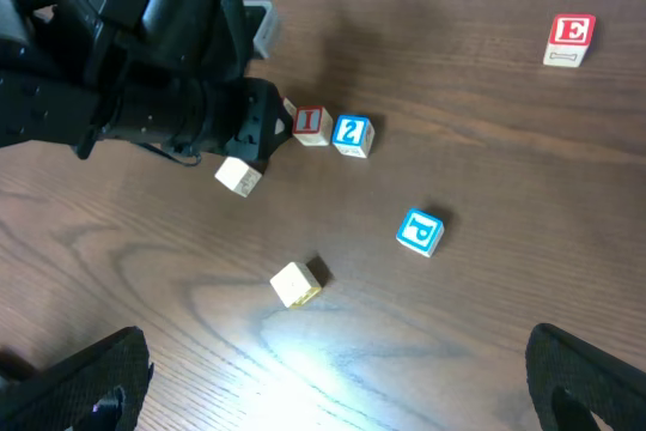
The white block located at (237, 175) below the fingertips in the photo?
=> No
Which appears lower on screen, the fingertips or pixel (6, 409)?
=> Pixel (6, 409)
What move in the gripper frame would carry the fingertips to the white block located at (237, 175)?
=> Left by 9.8 cm, down by 5.8 cm, forward by 30.6 cm
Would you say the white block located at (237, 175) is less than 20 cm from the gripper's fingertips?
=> No
